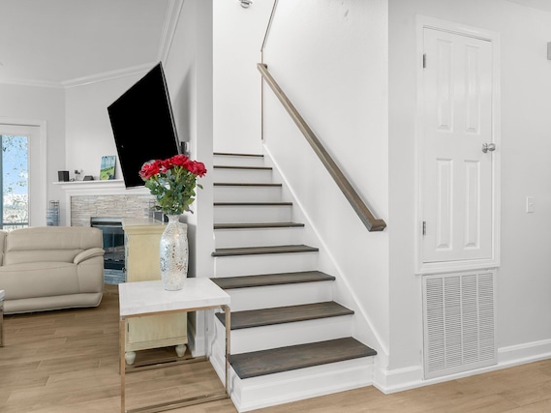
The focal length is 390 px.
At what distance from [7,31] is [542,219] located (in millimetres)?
5249

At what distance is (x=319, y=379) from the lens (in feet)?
7.45

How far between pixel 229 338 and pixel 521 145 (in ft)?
7.77

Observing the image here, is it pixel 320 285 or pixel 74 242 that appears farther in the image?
pixel 74 242

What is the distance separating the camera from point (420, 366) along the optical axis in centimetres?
241

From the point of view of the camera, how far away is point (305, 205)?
3488mm

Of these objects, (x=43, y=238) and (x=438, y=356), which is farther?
(x=43, y=238)

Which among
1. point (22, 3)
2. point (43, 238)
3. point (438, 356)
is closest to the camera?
point (438, 356)

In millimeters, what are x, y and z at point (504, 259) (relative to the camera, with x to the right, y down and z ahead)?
(1557, 363, 2714)

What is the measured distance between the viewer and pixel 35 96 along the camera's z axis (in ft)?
18.3

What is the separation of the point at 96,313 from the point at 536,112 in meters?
4.14

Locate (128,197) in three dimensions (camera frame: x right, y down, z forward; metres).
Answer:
(-2.01, -0.12, 5.28)

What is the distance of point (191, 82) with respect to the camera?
9.78 ft

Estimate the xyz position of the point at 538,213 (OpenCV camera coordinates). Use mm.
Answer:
(1895, 48, 2872)

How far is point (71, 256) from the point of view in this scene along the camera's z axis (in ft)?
13.6

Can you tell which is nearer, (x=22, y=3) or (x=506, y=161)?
(x=506, y=161)

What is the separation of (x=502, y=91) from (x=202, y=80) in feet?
6.73

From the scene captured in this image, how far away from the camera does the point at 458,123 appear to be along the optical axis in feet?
8.26

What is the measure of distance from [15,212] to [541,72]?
6.35 metres

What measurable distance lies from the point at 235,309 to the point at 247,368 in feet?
1.78

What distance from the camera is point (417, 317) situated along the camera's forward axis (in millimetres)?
2423

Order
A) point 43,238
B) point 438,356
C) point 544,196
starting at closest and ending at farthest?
point 438,356, point 544,196, point 43,238

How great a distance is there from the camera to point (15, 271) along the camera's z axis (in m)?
3.69
